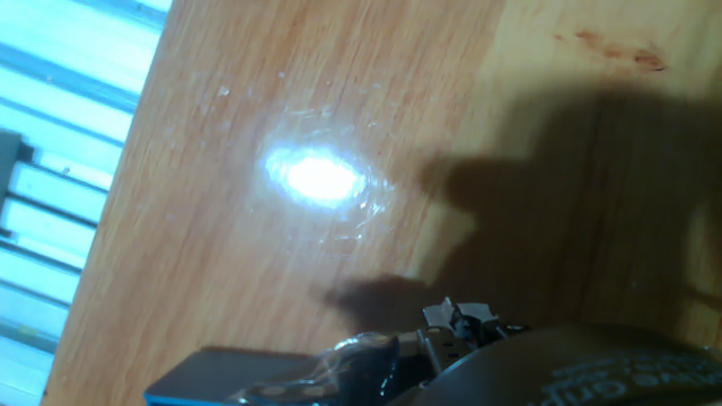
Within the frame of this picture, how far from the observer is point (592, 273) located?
27.5 cm

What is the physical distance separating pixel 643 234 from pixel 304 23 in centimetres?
21.3

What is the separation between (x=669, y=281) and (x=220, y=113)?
0.841ft

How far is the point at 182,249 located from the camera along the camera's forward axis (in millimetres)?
275

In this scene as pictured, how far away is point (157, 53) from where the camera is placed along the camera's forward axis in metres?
0.270

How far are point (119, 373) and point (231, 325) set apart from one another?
0.067 meters

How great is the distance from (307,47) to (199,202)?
0.330ft

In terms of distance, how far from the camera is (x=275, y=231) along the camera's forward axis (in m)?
0.275

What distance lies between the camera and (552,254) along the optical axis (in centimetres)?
27.5

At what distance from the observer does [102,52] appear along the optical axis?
272 mm

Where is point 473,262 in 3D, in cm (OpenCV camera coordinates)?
(5.6, 3.0, 27.5)

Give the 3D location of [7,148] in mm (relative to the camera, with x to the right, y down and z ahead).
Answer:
(-190, -31, 269)

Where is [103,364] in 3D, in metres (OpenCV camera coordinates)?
(-0.144, 0.086, 0.278)

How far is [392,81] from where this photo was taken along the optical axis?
271mm

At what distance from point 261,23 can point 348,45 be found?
0.154ft

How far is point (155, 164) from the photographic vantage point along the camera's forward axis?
0.896 feet

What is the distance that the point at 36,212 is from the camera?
277 millimetres

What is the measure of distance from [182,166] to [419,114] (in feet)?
0.424
